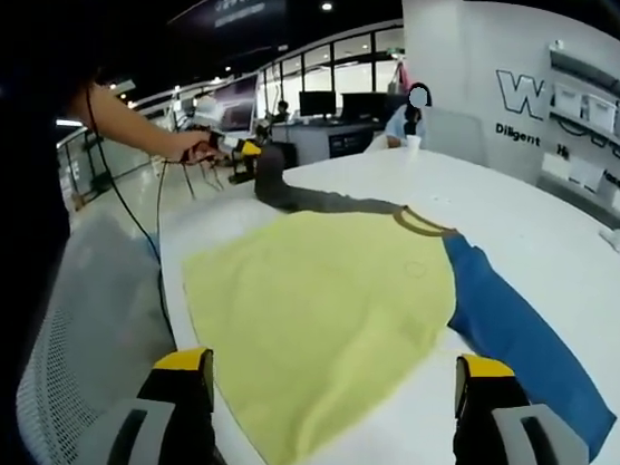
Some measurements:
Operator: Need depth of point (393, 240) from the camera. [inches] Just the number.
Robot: 15
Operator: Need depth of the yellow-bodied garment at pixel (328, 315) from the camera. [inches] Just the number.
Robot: 10
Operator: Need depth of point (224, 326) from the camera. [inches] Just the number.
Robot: 10
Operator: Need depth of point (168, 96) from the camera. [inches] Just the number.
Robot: 187
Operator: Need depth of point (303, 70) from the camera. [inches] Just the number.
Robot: 173
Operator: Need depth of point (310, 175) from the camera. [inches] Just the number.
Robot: 28
